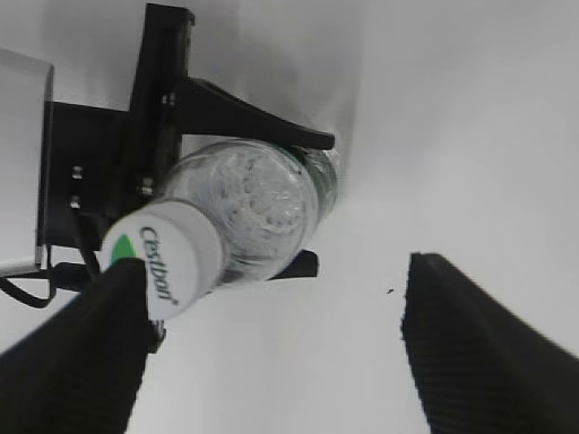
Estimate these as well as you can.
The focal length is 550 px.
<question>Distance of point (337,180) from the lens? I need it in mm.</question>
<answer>308</answer>
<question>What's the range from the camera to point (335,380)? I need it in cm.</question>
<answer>34.6</answer>
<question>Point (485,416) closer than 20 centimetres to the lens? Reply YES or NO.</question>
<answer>YES</answer>
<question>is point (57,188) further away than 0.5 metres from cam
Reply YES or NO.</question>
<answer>NO</answer>
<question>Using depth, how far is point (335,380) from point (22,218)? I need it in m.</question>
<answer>0.227</answer>
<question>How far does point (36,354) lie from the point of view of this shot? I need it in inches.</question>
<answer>3.2</answer>
